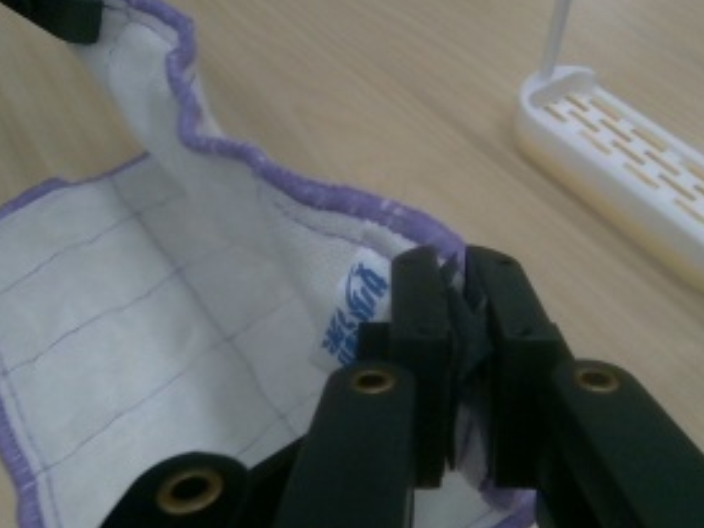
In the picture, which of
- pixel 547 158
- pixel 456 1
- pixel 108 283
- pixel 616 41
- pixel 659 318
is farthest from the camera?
pixel 456 1

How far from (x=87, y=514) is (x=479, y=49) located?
13.14 inches

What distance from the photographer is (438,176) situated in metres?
0.292

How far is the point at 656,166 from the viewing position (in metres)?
0.275

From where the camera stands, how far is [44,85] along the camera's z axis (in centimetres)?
34.3

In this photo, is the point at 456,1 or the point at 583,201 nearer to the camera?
the point at 583,201

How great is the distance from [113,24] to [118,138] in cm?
12.1

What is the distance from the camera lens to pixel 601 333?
231 mm

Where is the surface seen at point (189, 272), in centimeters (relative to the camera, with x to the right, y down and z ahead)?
(-7.4, 0.4, 26.0)

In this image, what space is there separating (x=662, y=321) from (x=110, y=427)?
0.232 m

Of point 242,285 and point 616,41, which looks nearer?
point 242,285

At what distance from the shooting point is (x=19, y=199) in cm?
28.9

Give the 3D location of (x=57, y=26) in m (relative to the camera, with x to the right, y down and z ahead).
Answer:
(-0.104, -0.084, 0.201)

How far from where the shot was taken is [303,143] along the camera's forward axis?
1.019 ft

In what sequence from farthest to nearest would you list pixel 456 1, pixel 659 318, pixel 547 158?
pixel 456 1, pixel 547 158, pixel 659 318

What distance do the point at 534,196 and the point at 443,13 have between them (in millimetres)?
184

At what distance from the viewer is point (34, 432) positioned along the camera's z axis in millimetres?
217

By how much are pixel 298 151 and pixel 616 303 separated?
181mm

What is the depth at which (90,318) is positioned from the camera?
0.246 m

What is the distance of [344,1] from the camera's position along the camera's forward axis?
399mm

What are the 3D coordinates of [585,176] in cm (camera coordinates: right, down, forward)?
(11.8, -4.4, 26.8)

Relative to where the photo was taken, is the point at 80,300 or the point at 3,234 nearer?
the point at 80,300

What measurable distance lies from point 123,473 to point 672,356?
0.221 metres
